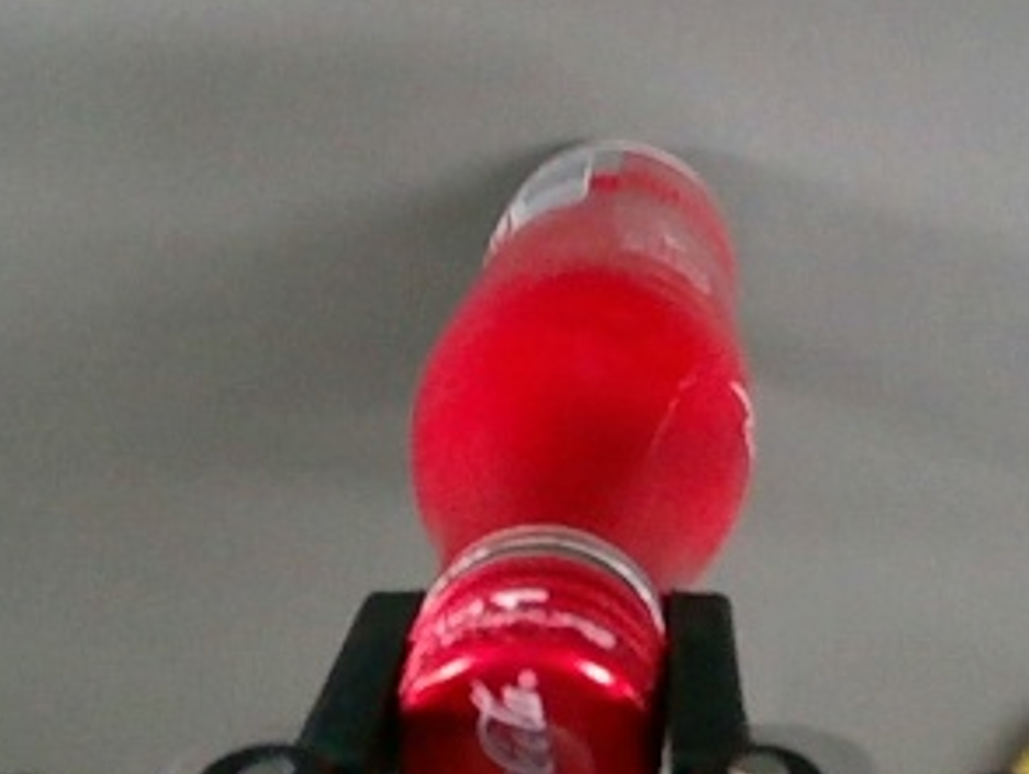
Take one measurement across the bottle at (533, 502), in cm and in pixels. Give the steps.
Actual size ≈ 4.2 cm
Endpoints: (418, 498), (737, 511)
Apparent size = √((737 − 418)² + (511 − 498)²) = 319 px
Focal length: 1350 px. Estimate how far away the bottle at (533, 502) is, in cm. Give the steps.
Depth = focal length × actual size / apparent size = 1350 × 4.2 / 319 = 17.8 cm
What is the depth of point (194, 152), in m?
0.323
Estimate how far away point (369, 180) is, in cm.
32.4
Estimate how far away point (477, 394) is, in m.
0.172
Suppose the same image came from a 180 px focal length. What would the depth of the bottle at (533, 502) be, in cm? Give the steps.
Depth = focal length × actual size / apparent size = 180 × 4.2 / 319 = 2.4 cm
